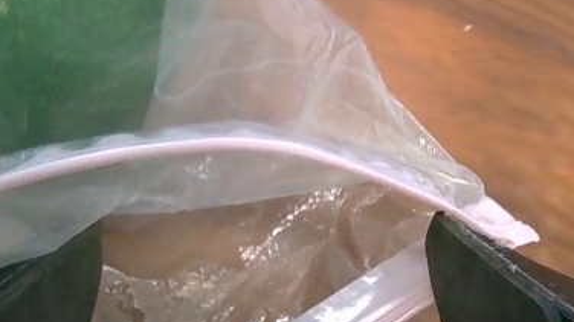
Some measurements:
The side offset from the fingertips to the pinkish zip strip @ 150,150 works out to 3.0 cm left.
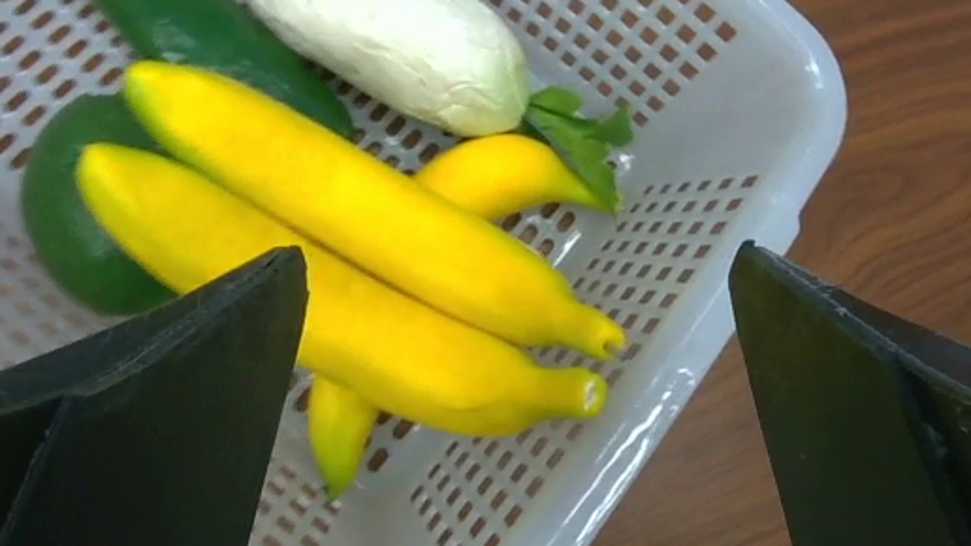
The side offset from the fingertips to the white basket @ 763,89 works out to 8.8 cm right.
